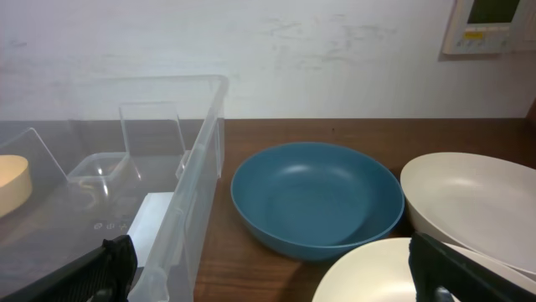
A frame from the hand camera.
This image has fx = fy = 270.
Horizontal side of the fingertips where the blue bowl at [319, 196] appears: right
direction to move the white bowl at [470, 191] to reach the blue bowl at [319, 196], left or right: left
